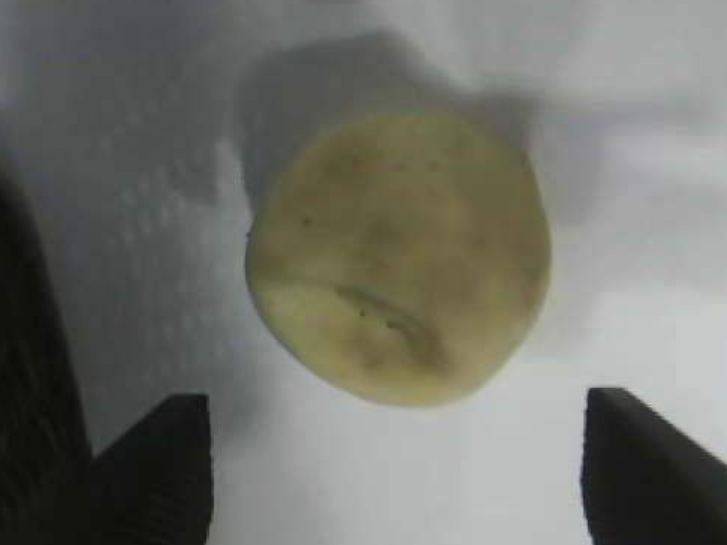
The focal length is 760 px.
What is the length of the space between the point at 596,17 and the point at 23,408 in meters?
0.159

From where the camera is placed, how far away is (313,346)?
0.164 m

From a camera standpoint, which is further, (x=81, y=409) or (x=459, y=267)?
(x=81, y=409)

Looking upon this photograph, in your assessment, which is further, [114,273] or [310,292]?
[114,273]

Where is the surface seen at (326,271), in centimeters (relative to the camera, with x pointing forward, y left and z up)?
(15.1, 0.7, 0.0)

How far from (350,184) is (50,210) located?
9.3cm

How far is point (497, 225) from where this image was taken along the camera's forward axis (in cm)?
15.2

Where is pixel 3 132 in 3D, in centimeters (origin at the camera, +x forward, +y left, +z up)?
(19.7, 9.1, 3.6)

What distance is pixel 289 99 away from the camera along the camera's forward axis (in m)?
0.175

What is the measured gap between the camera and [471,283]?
145 mm

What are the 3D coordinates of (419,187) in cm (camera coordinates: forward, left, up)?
(14.8, -1.1, 1.6)

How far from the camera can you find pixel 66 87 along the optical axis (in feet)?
0.619

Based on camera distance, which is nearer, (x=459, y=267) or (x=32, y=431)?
(x=459, y=267)

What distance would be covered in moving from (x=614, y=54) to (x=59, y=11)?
12.7 cm

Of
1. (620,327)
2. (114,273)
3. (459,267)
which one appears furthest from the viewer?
(114,273)

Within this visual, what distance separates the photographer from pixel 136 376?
21.2 cm

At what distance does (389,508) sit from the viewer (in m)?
0.206

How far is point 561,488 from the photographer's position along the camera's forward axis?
7.48 inches

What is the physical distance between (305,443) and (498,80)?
10.6 cm

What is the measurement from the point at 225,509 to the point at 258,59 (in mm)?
125

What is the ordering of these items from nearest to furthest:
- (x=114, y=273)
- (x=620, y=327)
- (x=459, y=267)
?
(x=459, y=267), (x=620, y=327), (x=114, y=273)

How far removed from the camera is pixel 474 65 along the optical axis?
6.36 inches

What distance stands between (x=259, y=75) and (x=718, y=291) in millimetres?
111
